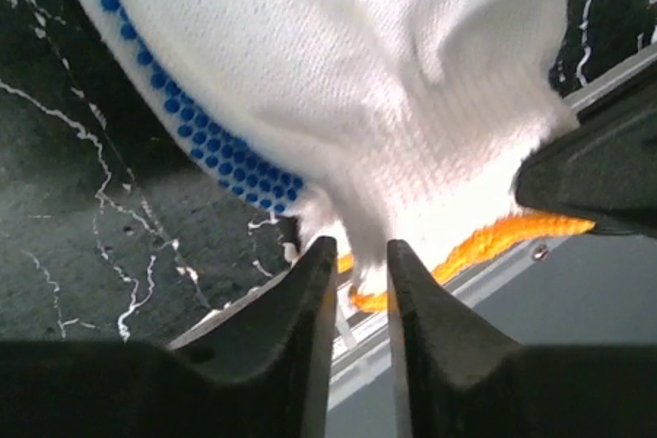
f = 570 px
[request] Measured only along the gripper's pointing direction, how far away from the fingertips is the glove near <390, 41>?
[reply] 4.1 centimeters.
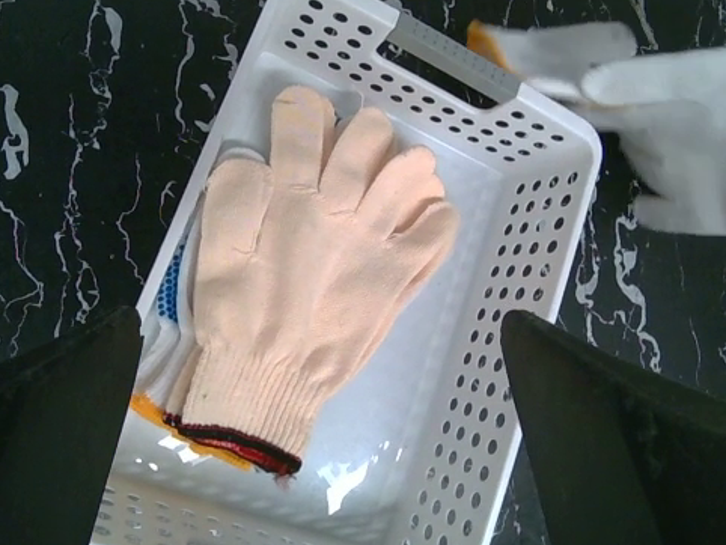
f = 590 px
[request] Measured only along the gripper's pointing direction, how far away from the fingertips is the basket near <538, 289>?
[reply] 12.1 centimeters.
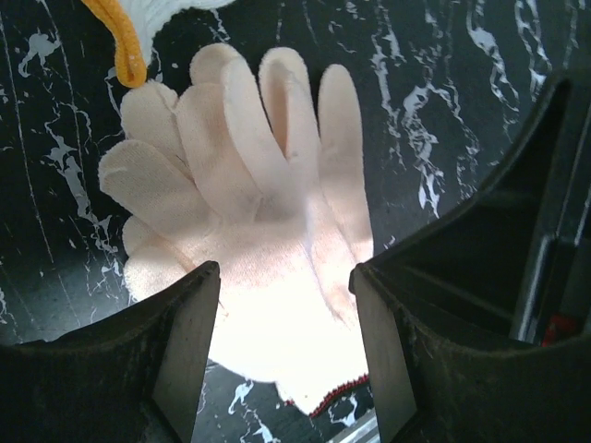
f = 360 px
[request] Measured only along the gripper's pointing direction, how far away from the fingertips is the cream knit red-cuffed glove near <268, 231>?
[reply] 3.4 centimeters.
